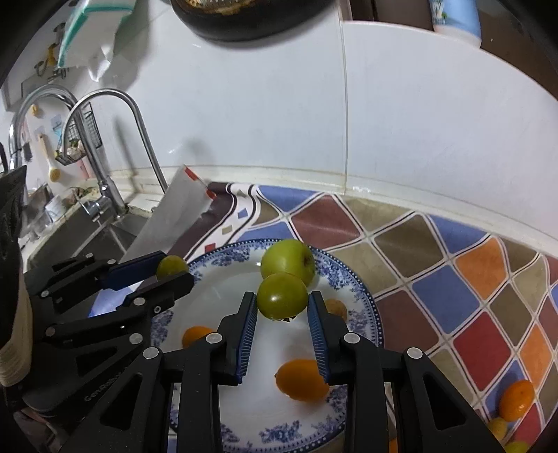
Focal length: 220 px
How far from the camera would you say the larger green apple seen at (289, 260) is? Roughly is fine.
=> 18 cm
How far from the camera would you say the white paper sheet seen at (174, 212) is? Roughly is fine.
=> 27 cm
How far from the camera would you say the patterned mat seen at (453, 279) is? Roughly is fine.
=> 18 cm
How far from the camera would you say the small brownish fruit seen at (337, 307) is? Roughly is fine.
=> 16 cm
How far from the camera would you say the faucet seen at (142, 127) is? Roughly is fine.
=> 19 cm
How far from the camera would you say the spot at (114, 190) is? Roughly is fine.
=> 38 cm
